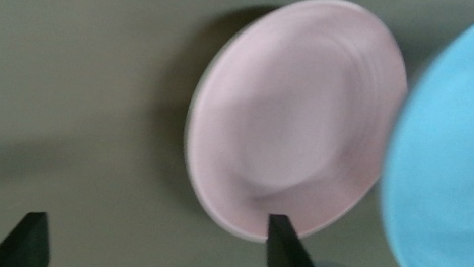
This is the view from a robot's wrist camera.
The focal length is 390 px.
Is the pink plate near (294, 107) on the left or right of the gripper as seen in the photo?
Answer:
Right.
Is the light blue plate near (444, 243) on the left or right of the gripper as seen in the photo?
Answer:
Right.
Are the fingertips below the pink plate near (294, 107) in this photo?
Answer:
Yes.
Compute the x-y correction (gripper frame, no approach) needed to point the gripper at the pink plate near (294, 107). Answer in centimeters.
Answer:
Right 10.5 cm; up 3.4 cm.
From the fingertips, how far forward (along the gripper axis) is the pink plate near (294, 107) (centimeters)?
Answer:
17.0 cm.
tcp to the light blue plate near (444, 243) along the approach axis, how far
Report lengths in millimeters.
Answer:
187 mm.
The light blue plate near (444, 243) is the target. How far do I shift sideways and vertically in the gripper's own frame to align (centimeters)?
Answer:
Right 25.1 cm; down 9.5 cm.
